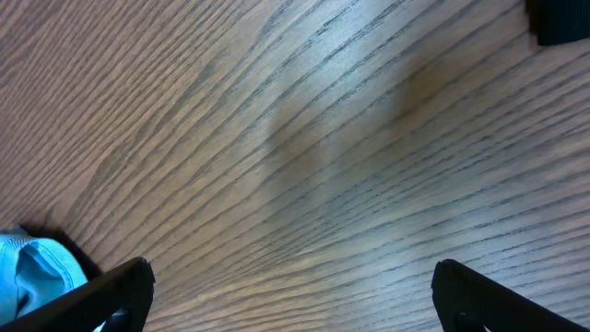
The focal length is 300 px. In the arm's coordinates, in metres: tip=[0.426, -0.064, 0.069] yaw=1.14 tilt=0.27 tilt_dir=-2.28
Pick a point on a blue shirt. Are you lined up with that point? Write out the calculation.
Blue shirt: at (33, 271)
Where the gripper would land: (328, 181)
Offset right in the picture ≈ -0.232 m
Offset up in the picture ≈ -0.098 m
Picture right, in the arm's axes = (cos(yaw), sin(yaw)) = (cos(1.14), sin(1.14)) = (0.418, 0.909)
Picture up, in the arm's axes = (-sin(yaw), cos(yaw)) = (-0.909, 0.418)
Move = offset right × picture right + offset up × picture up = -0.232 × (0.418, 0.909) + (-0.098) × (-0.909, 0.418) = (-0.008, -0.252) m
Target = tip + move = (0.426, -0.064) + (-0.008, -0.252) = (0.418, -0.316) m
Length of the move = √((-0.008)² + (-0.252)²) = 0.252 m
Lined up (within 0.02 m)? 0.252 ≥ 0.02, so no
